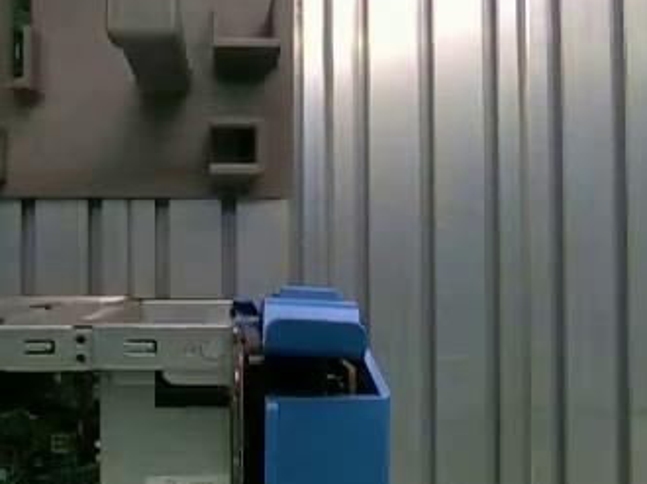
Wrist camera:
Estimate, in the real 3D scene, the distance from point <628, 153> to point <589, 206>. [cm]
4.1 cm
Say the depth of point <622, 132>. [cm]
48.8 cm
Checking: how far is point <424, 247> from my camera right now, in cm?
47.2 cm
